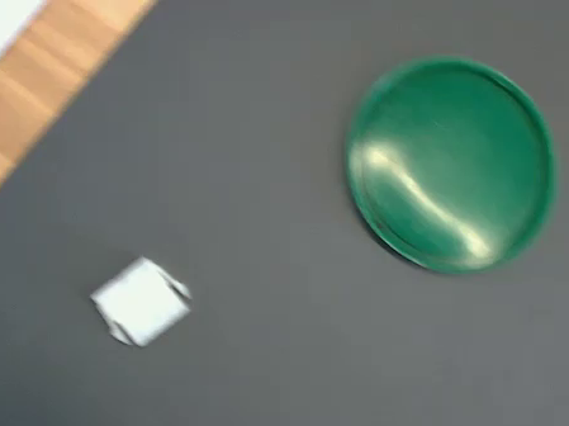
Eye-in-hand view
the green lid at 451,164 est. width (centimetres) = 8.7
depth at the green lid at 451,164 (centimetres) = 32.1
